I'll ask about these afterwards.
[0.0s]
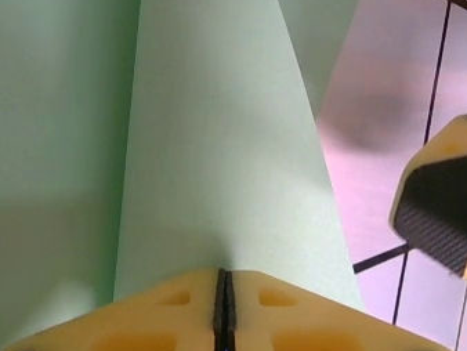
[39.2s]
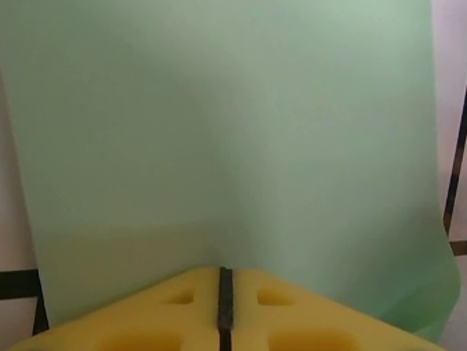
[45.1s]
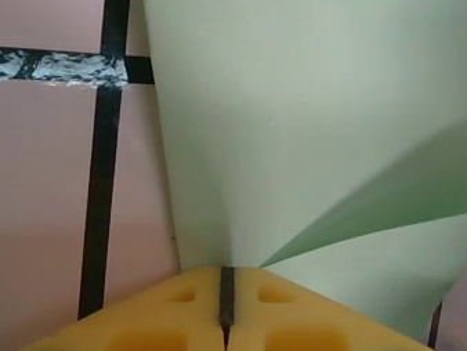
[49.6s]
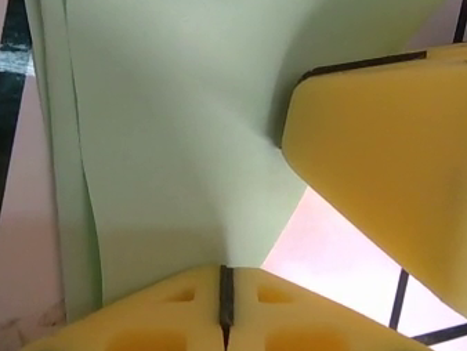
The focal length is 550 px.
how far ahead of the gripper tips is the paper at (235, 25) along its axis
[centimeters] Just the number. 1.3
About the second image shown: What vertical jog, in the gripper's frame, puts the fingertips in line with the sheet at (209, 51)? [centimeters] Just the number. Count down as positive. -4.0
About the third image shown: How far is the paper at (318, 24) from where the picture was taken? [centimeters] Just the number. 9.7
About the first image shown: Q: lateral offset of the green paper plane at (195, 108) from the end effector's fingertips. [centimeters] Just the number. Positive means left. 0.6
